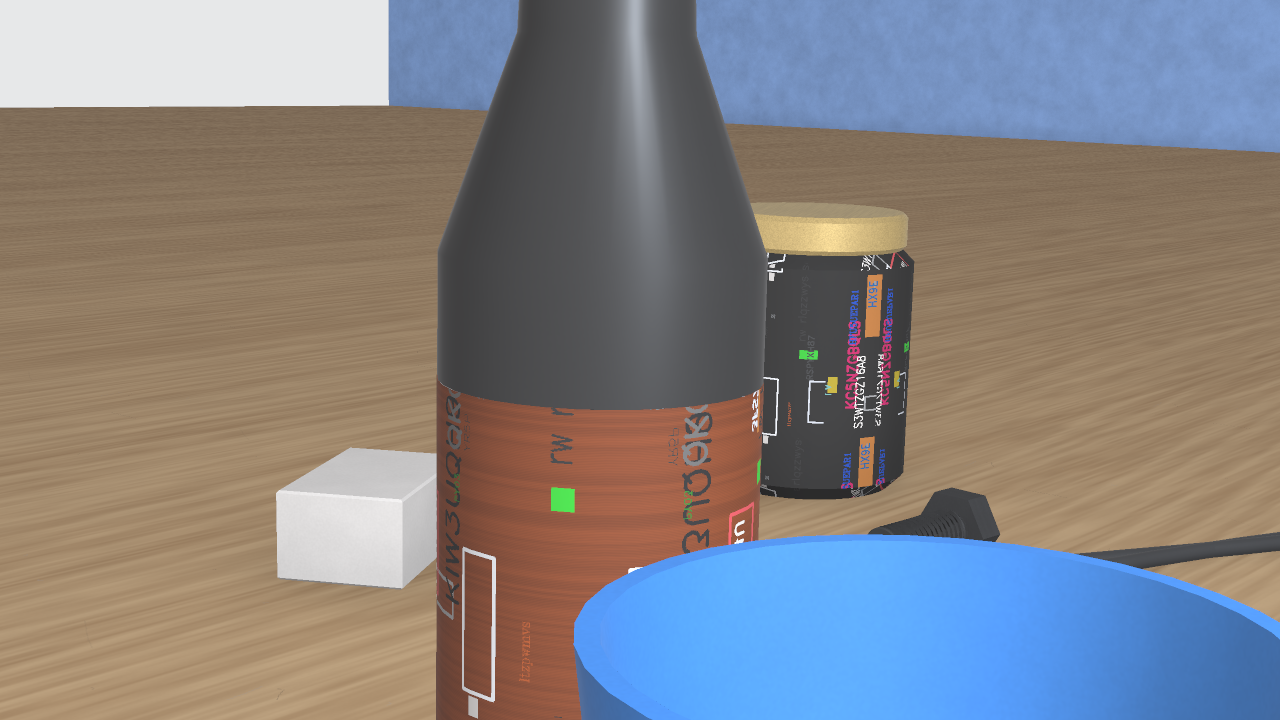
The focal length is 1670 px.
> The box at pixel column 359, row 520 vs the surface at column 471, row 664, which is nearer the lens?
the surface at column 471, row 664
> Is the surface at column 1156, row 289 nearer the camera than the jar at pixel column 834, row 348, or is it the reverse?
the jar at pixel column 834, row 348
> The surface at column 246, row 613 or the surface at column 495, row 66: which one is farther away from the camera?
the surface at column 495, row 66
